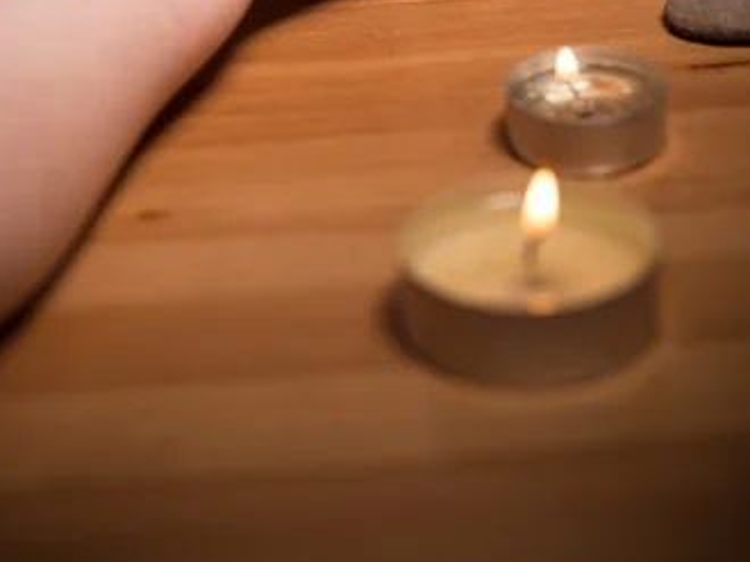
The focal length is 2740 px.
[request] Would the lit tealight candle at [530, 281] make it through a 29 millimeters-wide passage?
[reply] Nope.
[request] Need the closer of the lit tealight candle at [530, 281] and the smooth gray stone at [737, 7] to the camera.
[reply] The lit tealight candle.
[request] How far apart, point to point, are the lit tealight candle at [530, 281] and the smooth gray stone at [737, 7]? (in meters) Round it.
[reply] 0.14 meters.
